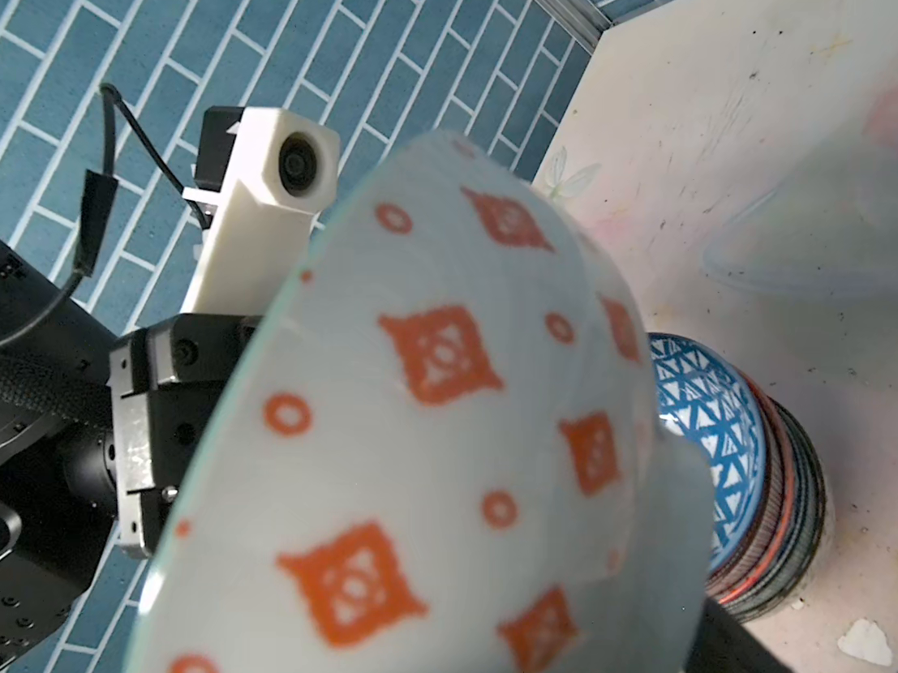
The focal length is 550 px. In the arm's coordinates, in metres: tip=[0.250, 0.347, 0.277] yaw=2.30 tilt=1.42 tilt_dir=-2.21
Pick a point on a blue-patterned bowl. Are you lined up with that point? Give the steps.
Blue-patterned bowl: at (710, 410)
Where the gripper would land, going straight down: below the picture
Error right in the picture: about 0.006 m
Error up in the picture: about 0.109 m
Picture right, in the arm's axes = (cos(yaw), sin(yaw)) = (cos(2.30), sin(2.30)) = (-0.666, 0.746)
Picture up, in the arm's axes = (-sin(yaw), cos(yaw)) = (-0.746, -0.666)
Move = error right * picture right + error up * picture up = 0.006 * (-0.666, 0.746) + 0.109 * (-0.746, -0.666) = (-0.085, -0.068) m
New position = tip + move = (0.250, 0.347) + (-0.085, -0.068) = (0.165, 0.279) m
Length of the move = sqrt((-0.085)^2 + (-0.068)^2) = 0.109 m
Lined up (within 0.02 m)? 0.109 >= 0.02, so no
